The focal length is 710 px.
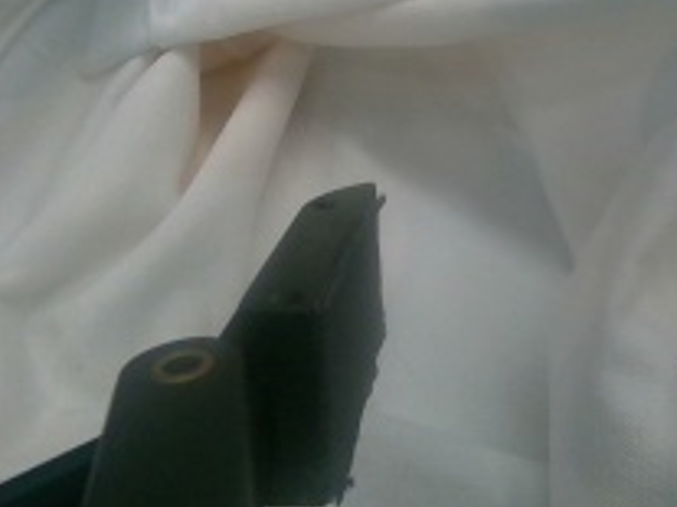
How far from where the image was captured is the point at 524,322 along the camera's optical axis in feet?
0.678

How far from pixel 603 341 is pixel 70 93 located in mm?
193

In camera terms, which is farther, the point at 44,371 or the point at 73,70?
the point at 73,70

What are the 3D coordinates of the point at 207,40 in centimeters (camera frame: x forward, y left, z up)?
(23.0, 4.0, 6.7)

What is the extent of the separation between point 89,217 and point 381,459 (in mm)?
104

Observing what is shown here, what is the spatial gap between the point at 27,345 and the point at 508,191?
0.484 ft

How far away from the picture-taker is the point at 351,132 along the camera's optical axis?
257 mm

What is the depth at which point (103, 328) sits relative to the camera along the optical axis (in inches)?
8.22

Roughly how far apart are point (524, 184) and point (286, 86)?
0.088m

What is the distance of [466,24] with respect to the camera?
0.197 meters

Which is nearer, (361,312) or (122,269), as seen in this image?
(361,312)

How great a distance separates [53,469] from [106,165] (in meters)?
0.155

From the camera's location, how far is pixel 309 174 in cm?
25.0

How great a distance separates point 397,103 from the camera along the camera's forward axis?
0.858ft

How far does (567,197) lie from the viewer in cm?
21.7

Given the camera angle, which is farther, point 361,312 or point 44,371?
point 44,371

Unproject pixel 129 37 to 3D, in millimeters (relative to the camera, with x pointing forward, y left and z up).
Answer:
(241, 66, 70)

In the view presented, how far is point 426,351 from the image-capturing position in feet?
0.679

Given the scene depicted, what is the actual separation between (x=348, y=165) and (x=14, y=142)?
10.3cm

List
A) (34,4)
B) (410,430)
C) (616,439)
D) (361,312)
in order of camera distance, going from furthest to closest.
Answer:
(34,4)
(410,430)
(616,439)
(361,312)

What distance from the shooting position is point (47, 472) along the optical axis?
0.233ft

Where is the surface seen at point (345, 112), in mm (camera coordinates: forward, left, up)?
(262, -3, 52)

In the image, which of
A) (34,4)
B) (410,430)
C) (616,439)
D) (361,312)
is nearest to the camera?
(361,312)
